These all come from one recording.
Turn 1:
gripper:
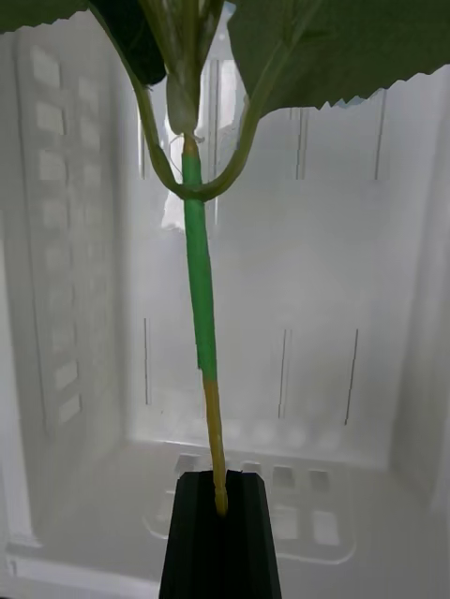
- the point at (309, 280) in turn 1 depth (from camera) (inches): 10.4
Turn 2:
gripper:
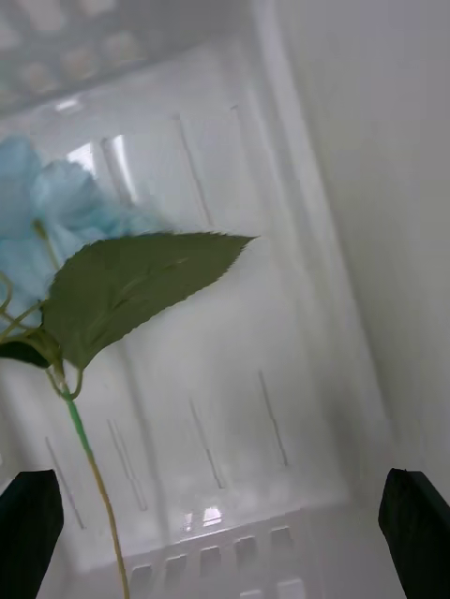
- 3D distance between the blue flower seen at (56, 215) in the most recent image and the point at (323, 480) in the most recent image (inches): 10.1
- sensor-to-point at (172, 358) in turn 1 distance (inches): 11.4
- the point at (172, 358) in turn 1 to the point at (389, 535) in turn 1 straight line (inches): 7.4
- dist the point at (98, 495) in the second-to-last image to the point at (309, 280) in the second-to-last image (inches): 8.4
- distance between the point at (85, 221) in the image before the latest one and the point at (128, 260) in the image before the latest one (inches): 1.8
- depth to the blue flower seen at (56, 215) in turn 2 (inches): 9.3
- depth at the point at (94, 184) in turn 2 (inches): 9.3
